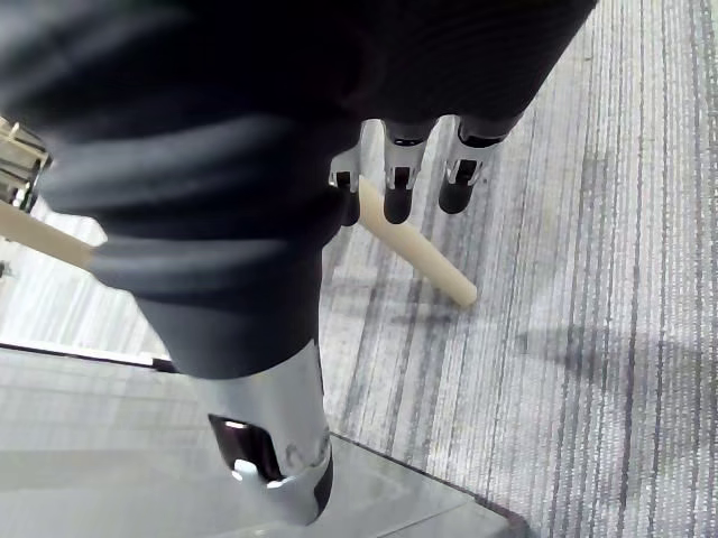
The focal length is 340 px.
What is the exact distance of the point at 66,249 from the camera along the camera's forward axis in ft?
1.243

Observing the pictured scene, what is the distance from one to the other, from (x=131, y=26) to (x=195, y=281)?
0.092 ft

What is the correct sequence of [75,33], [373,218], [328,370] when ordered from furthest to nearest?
1. [328,370]
2. [373,218]
3. [75,33]

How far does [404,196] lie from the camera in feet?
0.582

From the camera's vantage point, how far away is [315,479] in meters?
0.068

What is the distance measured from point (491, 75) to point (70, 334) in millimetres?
1444

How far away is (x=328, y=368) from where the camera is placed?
0.414 metres

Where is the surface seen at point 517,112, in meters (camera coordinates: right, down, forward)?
(0.045, -0.045, 0.091)

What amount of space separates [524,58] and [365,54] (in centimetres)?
3.7

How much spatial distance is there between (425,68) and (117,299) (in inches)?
45.25

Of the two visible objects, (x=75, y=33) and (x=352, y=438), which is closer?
(x=75, y=33)

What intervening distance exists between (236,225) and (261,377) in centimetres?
2.5

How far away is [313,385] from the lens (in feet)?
0.206

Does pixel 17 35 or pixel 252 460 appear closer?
pixel 17 35

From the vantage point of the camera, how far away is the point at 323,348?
0.430 meters

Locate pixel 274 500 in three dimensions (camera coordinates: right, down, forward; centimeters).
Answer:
(-1.5, 4.2, 6.5)

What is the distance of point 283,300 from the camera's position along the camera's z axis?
5.1cm

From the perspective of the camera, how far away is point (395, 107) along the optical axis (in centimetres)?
7.4

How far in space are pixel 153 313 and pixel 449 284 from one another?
29.1 centimetres

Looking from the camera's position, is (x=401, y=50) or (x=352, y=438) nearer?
(x=401, y=50)

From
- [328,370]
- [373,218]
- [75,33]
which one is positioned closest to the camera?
[75,33]

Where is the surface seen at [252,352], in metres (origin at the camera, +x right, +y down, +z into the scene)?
(-0.015, 0.011, 0.053)

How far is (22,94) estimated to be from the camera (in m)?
0.038
